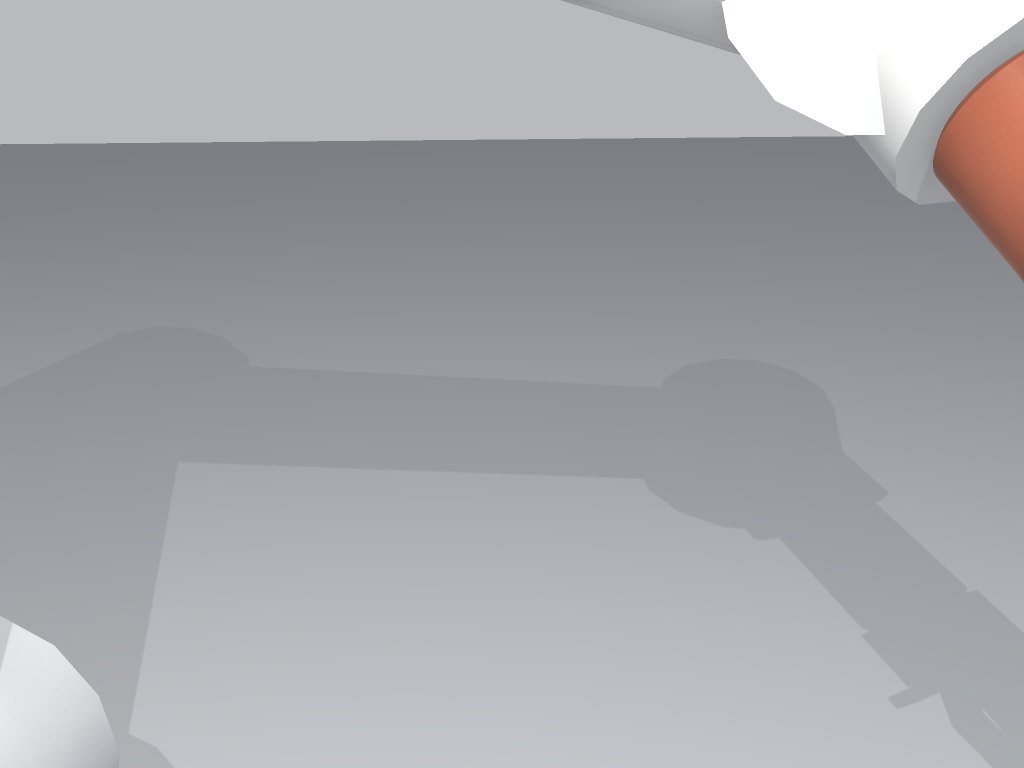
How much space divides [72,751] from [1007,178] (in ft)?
1.089

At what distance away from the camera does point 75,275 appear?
1.752m

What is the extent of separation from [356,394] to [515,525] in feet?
1.209

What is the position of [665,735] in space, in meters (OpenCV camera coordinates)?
(0.081, 0.186, 0.575)

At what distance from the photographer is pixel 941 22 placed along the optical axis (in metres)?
0.292

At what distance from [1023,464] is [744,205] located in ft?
5.182

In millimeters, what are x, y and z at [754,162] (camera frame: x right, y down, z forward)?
(741, -677, 3318)

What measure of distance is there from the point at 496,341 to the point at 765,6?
1.038 metres

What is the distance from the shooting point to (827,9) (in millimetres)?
306

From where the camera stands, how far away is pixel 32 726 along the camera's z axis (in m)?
0.343

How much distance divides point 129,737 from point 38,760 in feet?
0.836

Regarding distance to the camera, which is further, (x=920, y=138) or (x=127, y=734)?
(x=127, y=734)

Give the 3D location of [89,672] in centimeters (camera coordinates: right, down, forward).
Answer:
(-24.8, 16.9, 63.8)

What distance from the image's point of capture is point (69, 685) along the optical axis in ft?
1.192

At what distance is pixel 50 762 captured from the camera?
0.344 meters

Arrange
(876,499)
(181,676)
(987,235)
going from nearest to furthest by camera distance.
1. (987,235)
2. (181,676)
3. (876,499)

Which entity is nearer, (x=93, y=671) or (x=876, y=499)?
(x=93, y=671)

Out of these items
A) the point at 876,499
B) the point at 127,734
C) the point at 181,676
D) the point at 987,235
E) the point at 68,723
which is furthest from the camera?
the point at 876,499

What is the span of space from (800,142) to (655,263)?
2.404 metres

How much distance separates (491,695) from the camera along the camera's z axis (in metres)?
0.612

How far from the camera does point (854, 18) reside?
30.5cm

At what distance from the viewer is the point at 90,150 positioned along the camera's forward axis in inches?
153.17

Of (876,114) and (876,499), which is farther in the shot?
(876,499)
